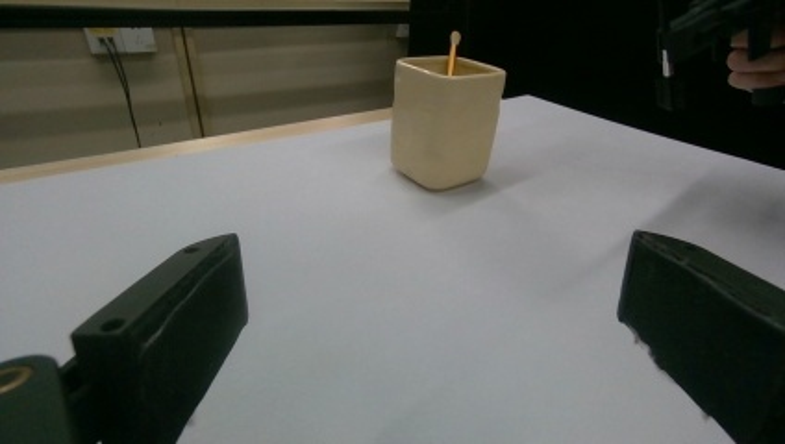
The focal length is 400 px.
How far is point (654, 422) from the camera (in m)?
0.20
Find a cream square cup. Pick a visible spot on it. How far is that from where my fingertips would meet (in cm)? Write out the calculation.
Where the fingertips would meet: pixel (429, 245), depth ≈ 11.2 cm
Cream square cup: pixel (447, 119), depth ≈ 34.5 cm
Ahead = object depth − fingertip depth = 34.5 − 11.2 = 23.3 cm
Right of the fingertips ≈ 3.7 cm
Down from the fingertips ≈ -9.5 cm
Total distance = √(ahead² + right² + down²) = √(23.3² + 3.7² + (-9.5)²) = 25.4 cm
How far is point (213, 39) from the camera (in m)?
1.35
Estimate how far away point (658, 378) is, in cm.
21.9
